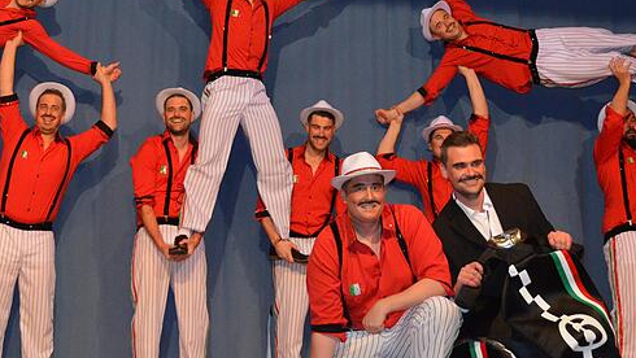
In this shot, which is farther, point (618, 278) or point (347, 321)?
point (618, 278)

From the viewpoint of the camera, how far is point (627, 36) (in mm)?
6552

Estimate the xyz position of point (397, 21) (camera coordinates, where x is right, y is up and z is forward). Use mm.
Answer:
(546, 1083, 6567)

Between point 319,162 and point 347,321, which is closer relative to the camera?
point 347,321

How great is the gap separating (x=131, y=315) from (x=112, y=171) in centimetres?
91

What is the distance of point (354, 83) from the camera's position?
6400 mm

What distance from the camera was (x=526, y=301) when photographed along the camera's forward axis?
11.3ft

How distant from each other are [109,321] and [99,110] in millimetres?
1345

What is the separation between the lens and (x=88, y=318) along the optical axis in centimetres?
572

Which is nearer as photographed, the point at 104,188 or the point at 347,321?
the point at 347,321

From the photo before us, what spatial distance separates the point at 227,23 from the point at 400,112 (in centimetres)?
126

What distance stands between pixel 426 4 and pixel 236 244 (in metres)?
2.17

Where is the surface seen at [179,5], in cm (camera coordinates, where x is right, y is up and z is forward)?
(-92, 115, 627)

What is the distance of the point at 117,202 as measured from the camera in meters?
5.90

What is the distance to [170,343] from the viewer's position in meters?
5.77

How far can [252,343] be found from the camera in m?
5.83

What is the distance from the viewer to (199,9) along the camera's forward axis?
628cm

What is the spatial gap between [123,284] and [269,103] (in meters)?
1.44

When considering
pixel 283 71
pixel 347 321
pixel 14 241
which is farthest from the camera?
pixel 283 71

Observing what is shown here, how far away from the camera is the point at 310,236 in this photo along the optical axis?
18.8 feet

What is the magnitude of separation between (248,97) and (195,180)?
0.62 meters

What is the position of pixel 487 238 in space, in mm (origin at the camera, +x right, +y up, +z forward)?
(661, -231, 3792)

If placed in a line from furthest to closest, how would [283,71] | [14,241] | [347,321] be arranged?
1. [283,71]
2. [14,241]
3. [347,321]
